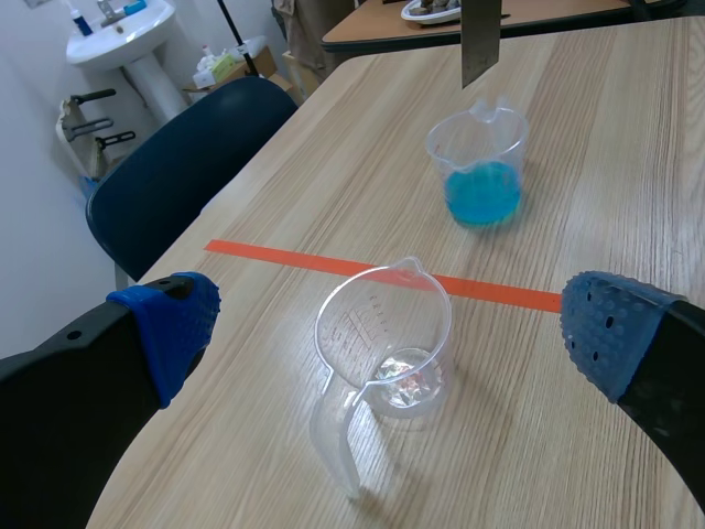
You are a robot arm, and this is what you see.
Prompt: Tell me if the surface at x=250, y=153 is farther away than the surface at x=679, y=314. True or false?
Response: True

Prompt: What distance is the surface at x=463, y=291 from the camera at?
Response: 392 millimetres

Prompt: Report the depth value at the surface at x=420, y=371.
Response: 265 millimetres

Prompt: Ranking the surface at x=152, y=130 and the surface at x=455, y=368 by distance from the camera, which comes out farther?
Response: The surface at x=152, y=130

